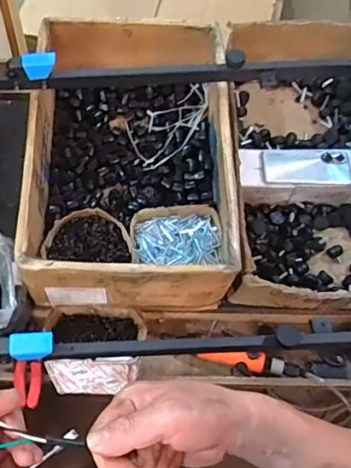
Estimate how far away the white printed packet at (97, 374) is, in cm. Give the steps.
Endpoints: (47, 375), (138, 375)
Physical size ~ 14.7 cm
Apparent size = 138 - 47 = 91 px
Focal length ~ 510 px
Depth = focal length * physical size / apparent size = 510 * 14.7 / 91 = 82.4 cm
